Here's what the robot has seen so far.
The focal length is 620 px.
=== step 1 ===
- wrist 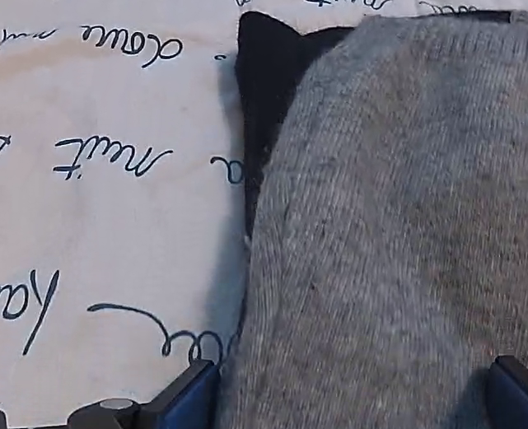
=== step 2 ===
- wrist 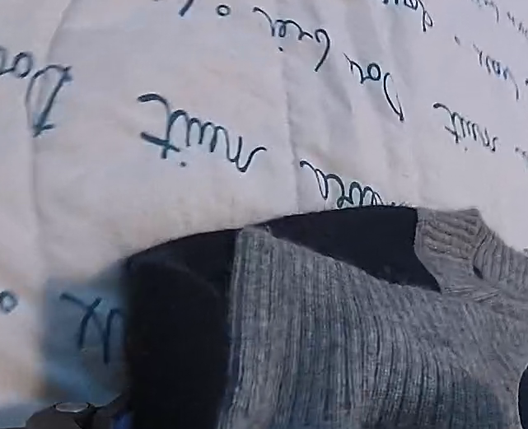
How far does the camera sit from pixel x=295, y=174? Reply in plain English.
About 20.1cm.
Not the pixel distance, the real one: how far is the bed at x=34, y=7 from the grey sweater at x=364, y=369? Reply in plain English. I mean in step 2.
Around 14.1cm, point to point.
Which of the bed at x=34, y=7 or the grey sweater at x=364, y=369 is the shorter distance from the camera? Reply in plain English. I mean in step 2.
The grey sweater is in front.
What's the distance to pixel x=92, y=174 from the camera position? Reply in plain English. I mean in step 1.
20.8cm.
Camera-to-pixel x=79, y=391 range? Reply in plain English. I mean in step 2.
Depth: 13.1cm.
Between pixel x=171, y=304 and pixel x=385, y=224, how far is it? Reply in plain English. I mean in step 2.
They're about 9.3cm apart.
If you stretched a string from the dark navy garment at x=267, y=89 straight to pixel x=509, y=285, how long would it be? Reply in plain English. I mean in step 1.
10.4cm or so.
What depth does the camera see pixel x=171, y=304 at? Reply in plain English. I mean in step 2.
Approximately 13.6cm.
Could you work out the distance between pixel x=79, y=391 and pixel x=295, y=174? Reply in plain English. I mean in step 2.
They're about 10.2cm apart.
